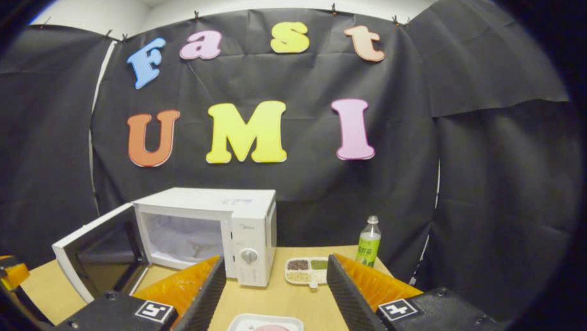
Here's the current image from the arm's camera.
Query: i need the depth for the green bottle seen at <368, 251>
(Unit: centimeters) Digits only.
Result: 53.4
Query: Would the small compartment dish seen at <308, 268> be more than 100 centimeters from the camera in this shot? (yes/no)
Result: no
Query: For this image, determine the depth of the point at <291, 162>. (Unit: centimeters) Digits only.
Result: 86.7
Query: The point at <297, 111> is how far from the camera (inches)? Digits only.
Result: 34.3
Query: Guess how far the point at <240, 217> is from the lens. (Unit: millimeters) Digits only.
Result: 463
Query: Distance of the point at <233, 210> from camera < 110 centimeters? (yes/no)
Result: yes
